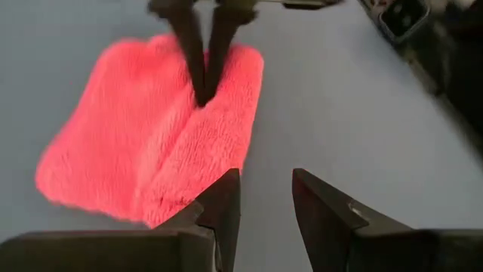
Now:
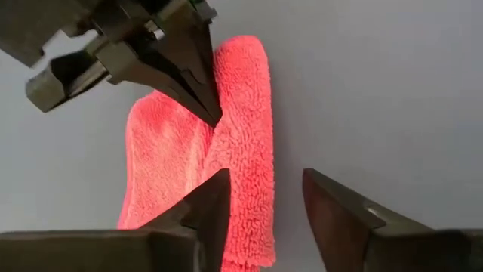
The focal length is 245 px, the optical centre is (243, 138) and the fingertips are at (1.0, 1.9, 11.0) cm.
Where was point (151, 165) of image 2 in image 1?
[114, 105]
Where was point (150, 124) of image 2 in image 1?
[131, 67]
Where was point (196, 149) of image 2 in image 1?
[175, 111]
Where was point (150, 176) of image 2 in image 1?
[108, 115]
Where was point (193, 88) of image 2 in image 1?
[205, 62]
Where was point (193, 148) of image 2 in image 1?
[171, 109]
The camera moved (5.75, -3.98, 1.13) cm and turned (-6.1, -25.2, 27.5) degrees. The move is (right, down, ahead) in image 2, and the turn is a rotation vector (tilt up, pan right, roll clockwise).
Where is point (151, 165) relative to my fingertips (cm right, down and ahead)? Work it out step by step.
In image 1: (114, 105)
Lens distortion: small
Corrected for the turn = (114, 105) rotated by (6.1, 25.2, -27.5) degrees = (222, 117)
Disparity in x = 222 − 151 = 71 px
Pixels from centre = 222 − 243 = -21 px
Depth = (focal length × move right − pixels from centre × move ahead) ÷ disparity = (245 × 5.75 − (-21) × 1.13) ÷ 71 = (1408.75 − (-23.73)) ÷ 71 = 1432.48 ÷ 71 = 20.2 cm
Right of the camera = (x − centre x) × depth ÷ focal length = (151 − 243) × 20.2 ÷ 245 = -7.6 cm
Down from the camera = (y − centre y) × depth ÷ focal length = (165 − 138) × 20.2 ÷ 245 = 2.2 cm
From the fingertips = (right, down, depth) − fingertips = (-7.6, 2.2, 20.2) − (1.0, 1.9, 11.0) = (-8.6, 0.3, 9.2) cm
Between the fingers? no
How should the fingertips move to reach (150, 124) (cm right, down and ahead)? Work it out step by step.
In image 1: (131, 67)
Lens distortion: small
Corrected for the turn = (131, 67) rotated by (6.1, 25.2, -27.5) degrees = (217, 79)
Disparity in x = 217 − 150 = 67 px
Pixels from centre = 217 − 243 = -26 px
Depth = (focal length × move right − pixels from centre × move ahead) ÷ disparity = (245 × 5.75 − (-26) × 1.13) ÷ 67 = (1408.75 − (-29.38)) ÷ 67 = 1438.13 ÷ 67 = 21.5 cm
Right of the camera = (x − centre x) × depth ÷ focal length = (150 − 243) × 21.5 ÷ 245 = -8.2 cm
Down from the camera = (y − centre y) × depth ÷ focal length = (124 − 138) × 21.5 ÷ 245 = -1.2 cm
From the fingertips = (right, down, depth) − fingertips = (-8.2, -1.2, 21.5) − (1.0, 1.9, 11.0) = (-9.2, -3.1, 10.5) cm
Between the fingers? no
